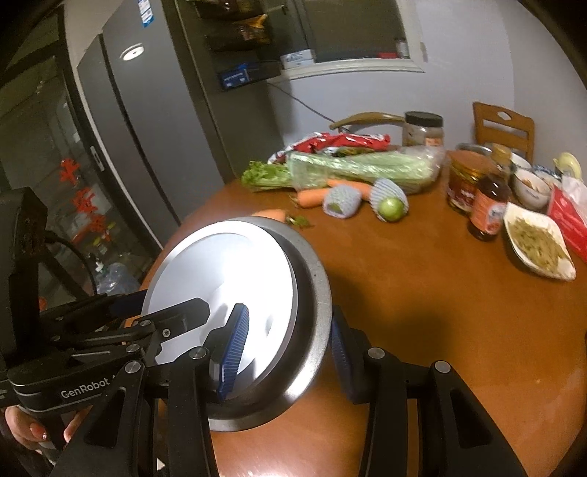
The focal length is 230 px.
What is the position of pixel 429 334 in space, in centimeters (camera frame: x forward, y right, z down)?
(20.5, 15.5, 9.2)

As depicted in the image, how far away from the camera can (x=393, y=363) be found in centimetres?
6.9

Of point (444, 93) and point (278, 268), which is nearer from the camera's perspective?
point (278, 268)

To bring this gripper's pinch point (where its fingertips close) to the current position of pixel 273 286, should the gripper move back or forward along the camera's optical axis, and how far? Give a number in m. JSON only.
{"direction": "back", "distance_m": 0.020}

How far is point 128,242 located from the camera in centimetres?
147.3

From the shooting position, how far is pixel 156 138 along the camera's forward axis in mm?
832

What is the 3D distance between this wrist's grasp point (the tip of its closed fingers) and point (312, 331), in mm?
28

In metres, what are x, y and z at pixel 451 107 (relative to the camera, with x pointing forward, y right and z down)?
(0.830, 0.911, -0.806)

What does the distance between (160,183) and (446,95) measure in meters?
1.670

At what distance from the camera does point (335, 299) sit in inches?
10.65

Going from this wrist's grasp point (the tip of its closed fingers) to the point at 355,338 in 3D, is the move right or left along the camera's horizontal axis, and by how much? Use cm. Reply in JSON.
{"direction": "right", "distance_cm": 2.7}

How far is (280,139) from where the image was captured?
1.330m

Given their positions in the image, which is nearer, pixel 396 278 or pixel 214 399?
pixel 214 399

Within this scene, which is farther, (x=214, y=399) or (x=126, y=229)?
(x=126, y=229)

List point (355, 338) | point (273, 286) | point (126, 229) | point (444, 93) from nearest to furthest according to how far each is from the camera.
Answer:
point (355, 338), point (273, 286), point (444, 93), point (126, 229)

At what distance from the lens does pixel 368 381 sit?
66 mm

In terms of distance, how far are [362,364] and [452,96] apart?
1440mm

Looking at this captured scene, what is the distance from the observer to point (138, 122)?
0.784m

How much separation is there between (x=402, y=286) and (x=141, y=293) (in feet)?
0.937

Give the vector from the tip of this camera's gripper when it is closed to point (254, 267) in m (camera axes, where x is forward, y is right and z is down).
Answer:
(0.027, -0.025, -0.025)

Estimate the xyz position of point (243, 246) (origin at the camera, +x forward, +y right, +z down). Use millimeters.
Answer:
(145, -30, -3)

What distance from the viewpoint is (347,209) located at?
1.174 feet

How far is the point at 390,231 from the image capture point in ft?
1.093

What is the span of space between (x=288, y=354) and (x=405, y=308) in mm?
197

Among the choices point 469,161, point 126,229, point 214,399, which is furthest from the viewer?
point 126,229
